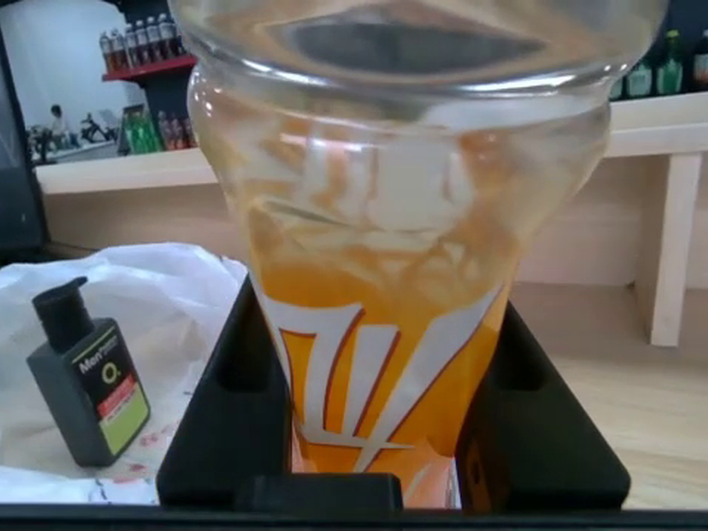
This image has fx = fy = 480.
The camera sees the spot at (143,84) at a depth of 214 centimetres.
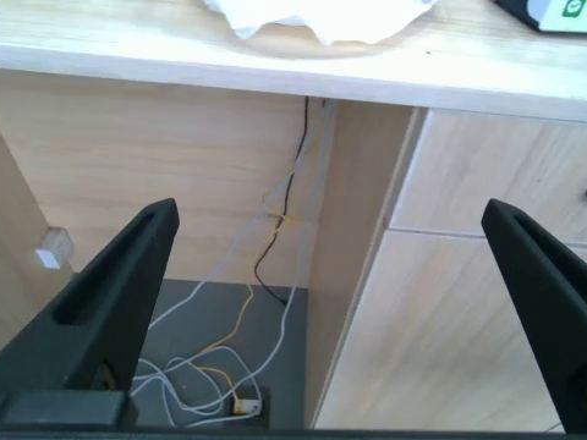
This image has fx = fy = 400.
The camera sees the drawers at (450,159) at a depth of 34 centimetres.
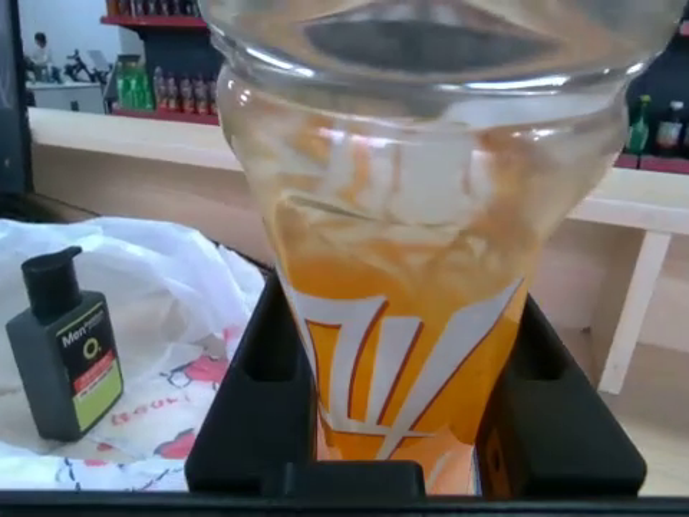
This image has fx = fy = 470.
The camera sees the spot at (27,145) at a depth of 58 centimetres.
